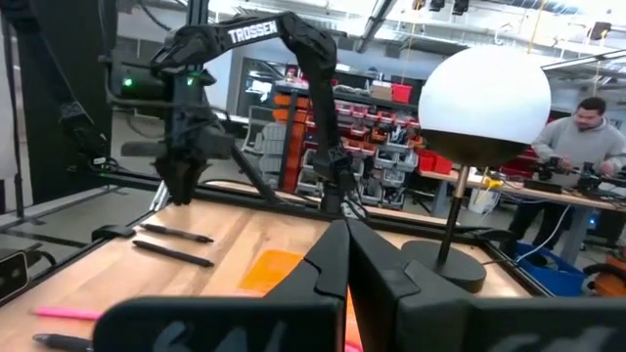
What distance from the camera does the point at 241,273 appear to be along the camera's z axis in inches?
19.03

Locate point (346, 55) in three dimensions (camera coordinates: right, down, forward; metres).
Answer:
(0.503, -1.919, 4.917)

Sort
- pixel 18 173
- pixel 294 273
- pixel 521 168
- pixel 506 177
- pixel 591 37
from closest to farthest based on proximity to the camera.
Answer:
pixel 294 273
pixel 18 173
pixel 506 177
pixel 521 168
pixel 591 37

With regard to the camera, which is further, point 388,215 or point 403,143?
point 403,143

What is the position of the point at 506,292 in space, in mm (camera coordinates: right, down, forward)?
(341, 205, 555)

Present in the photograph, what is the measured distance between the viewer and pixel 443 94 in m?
0.504

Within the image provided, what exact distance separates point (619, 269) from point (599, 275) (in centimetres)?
16.4

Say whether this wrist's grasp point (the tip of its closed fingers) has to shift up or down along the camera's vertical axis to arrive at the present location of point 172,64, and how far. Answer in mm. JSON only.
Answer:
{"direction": "up", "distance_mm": 181}

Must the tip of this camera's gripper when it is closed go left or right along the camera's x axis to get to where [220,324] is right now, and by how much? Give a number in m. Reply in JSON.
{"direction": "left", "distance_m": 0.021}

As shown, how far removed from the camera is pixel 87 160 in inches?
30.70

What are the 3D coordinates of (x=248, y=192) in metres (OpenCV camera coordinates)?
(-0.177, 0.039, 0.848)

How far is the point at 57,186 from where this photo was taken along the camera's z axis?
8.453 ft

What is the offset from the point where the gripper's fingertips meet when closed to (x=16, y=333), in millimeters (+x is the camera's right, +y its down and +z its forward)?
(-305, 136, 199)

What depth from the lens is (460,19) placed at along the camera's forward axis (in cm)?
441.1

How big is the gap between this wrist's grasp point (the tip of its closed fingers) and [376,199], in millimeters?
2525

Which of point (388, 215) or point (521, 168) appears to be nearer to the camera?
point (388, 215)

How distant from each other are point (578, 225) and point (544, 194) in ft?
2.154

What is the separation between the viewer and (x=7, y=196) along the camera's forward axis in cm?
227.4

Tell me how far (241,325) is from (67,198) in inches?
134.80

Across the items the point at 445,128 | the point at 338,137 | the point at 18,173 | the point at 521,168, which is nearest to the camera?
the point at 445,128

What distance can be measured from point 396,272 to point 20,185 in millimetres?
3152

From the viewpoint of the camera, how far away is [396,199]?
2.537 metres

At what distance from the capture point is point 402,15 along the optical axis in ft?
15.037

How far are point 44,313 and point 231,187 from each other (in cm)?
57.6

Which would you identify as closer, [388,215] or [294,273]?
[294,273]

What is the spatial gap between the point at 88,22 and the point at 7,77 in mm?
785

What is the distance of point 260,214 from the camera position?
74.6 centimetres
